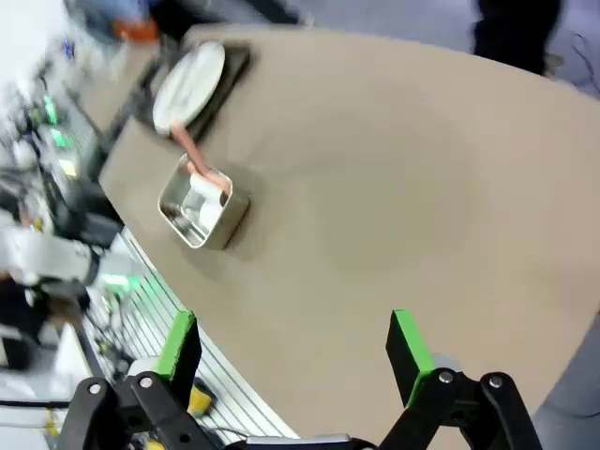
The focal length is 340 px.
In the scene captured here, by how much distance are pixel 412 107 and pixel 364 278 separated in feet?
0.824

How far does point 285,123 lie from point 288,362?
0.389 m

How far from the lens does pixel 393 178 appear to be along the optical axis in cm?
43.9

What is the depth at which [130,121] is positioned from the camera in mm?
954

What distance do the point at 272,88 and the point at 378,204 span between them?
0.337m

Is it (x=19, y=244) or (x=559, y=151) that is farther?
(x=19, y=244)

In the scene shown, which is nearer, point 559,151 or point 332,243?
point 559,151

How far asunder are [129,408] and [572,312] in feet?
1.320

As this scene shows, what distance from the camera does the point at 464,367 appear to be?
0.332 m

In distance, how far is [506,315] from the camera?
32.2 cm

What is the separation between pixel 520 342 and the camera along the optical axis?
1.003 ft

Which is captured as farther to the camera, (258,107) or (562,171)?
(258,107)

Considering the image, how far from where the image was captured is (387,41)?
1.631 feet

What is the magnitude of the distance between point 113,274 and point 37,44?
146.15 inches

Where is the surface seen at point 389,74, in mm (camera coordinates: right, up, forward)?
(138, 244, 481)

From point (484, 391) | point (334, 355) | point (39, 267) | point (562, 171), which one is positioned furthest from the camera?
point (39, 267)

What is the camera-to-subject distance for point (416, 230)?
40.5cm

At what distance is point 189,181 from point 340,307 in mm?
397

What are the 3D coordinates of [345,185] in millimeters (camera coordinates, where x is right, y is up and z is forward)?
(63, 65, 476)

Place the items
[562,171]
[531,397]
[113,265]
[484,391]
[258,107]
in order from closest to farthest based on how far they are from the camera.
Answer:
[484,391] → [531,397] → [562,171] → [258,107] → [113,265]

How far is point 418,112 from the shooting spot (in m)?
0.439

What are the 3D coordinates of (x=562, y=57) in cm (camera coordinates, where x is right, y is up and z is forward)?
(105.2, 69.9, 94.7)

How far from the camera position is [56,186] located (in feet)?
5.744
